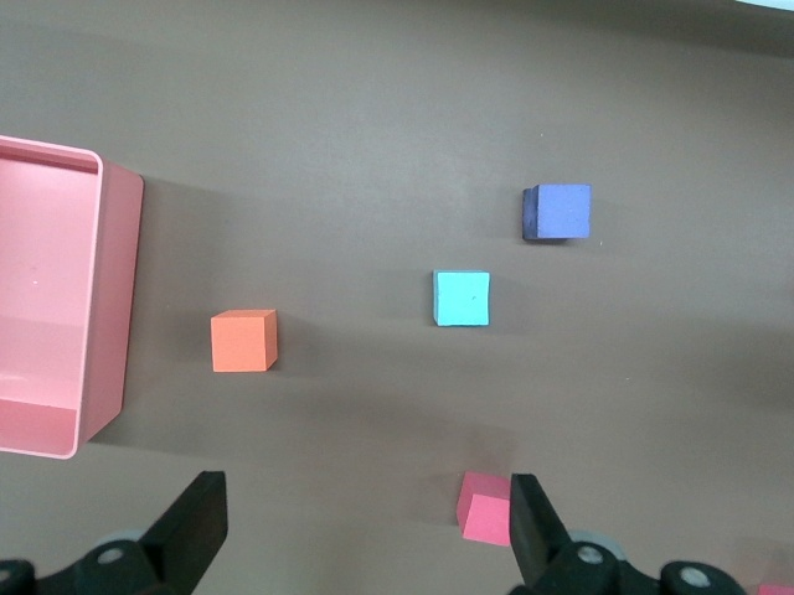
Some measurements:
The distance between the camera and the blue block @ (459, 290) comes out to 21 inches.
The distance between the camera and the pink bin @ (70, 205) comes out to 22 inches.
